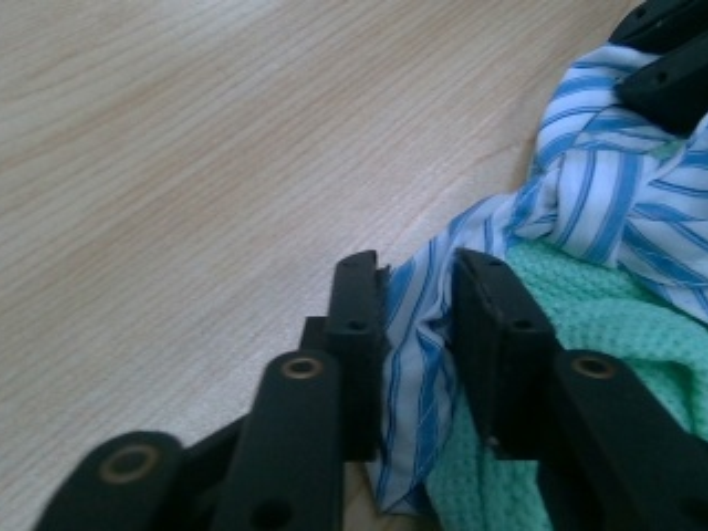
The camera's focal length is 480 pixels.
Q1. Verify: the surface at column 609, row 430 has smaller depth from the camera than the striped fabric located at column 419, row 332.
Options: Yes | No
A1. Yes

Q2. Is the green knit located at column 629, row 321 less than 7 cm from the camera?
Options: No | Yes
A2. No

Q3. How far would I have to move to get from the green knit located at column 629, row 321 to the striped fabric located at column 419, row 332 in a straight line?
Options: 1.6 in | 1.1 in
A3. 1.6 in

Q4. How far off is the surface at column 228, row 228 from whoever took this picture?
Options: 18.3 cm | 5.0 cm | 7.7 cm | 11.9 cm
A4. 11.9 cm

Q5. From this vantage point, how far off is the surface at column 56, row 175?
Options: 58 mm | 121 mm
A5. 121 mm

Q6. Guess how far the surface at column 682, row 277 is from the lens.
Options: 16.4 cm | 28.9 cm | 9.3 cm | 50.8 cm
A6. 9.3 cm

